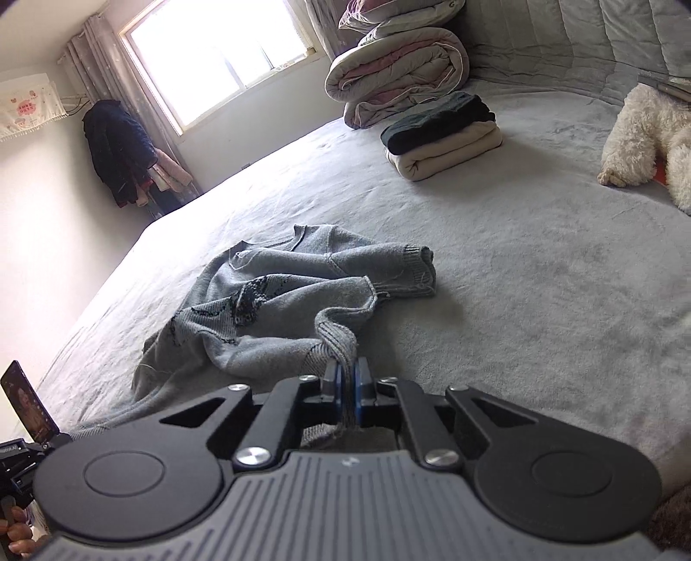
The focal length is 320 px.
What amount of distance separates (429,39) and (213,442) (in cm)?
117.3

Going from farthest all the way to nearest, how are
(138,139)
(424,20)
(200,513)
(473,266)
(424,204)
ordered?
(138,139) → (424,20) → (424,204) → (473,266) → (200,513)

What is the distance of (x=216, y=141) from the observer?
237.3 centimetres

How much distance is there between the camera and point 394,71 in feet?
2.913

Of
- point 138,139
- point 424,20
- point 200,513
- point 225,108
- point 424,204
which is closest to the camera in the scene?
point 200,513

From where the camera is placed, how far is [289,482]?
4.9 centimetres

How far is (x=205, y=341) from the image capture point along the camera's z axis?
274 mm

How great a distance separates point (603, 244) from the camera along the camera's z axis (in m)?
0.218

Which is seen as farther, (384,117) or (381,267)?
(384,117)

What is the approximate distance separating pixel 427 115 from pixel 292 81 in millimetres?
2252

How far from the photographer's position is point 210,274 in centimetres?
55.3

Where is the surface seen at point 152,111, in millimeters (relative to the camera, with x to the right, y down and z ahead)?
(-1673, -1503, 2074)

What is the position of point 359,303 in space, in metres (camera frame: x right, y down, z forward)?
(0.010, 0.014, 0.268)

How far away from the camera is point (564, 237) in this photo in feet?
0.816

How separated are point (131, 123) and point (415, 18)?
91.22 inches

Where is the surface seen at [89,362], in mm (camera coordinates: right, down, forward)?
(-672, 199, 617)

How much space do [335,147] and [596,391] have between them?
94.4 cm

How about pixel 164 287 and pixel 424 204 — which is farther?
pixel 164 287

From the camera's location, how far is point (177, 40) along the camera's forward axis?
6.134ft

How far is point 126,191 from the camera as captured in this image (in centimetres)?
207.9

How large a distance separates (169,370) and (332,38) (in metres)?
2.426

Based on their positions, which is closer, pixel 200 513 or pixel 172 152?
pixel 200 513

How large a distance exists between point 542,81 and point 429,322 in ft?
2.367
